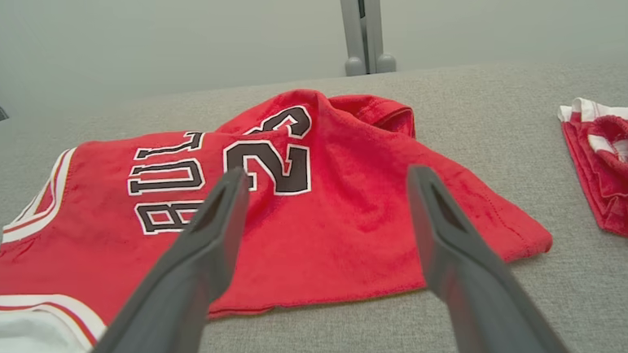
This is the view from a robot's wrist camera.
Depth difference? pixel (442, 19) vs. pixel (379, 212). ~48.6 cm
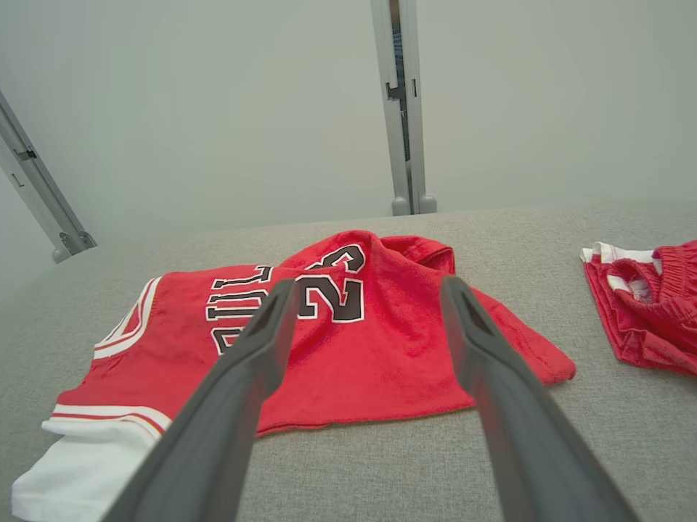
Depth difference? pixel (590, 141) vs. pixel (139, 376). ~40.2 cm
